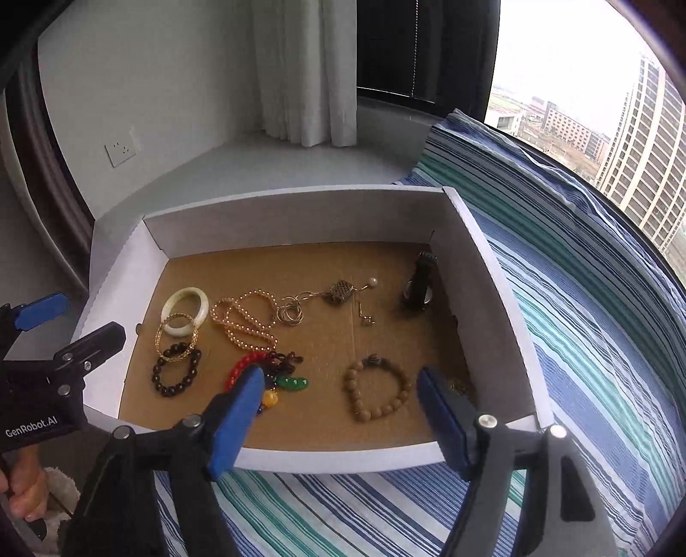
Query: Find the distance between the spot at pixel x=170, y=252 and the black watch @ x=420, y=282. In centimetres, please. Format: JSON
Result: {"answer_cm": 39.9}
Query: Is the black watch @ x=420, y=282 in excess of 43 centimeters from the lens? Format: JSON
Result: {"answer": false}
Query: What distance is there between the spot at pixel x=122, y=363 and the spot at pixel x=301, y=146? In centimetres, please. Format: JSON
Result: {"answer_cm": 67.5}
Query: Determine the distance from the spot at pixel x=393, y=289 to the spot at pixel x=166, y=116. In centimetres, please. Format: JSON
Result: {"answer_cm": 81.5}
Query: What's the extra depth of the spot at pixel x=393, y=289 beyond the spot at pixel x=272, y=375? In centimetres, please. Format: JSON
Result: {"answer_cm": 7.8}
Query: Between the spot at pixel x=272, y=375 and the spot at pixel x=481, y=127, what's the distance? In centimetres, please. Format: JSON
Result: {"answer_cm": 61.7}
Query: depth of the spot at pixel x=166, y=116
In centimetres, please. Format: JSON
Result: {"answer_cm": 52.4}
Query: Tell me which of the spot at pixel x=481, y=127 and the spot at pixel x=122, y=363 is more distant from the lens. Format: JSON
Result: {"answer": "spot at pixel x=481, y=127"}
